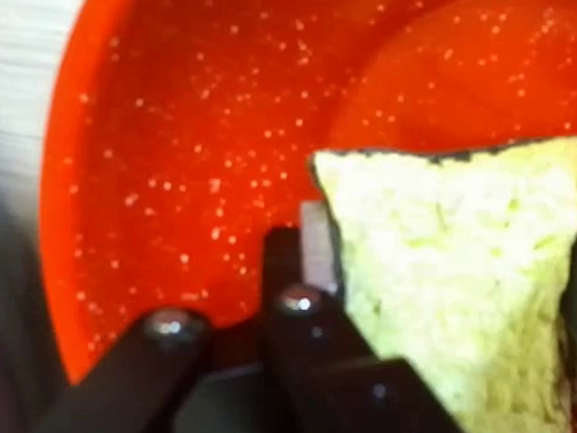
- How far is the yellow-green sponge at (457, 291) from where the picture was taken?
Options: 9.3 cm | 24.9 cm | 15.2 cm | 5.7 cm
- 15.2 cm
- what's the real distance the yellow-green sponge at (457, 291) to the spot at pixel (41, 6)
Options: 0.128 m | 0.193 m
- 0.128 m
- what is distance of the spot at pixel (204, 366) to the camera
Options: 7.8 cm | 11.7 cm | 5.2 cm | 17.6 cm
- 11.7 cm
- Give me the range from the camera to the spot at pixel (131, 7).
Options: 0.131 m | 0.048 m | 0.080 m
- 0.131 m
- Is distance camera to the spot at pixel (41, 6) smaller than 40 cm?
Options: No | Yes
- Yes
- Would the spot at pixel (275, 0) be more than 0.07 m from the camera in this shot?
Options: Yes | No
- Yes
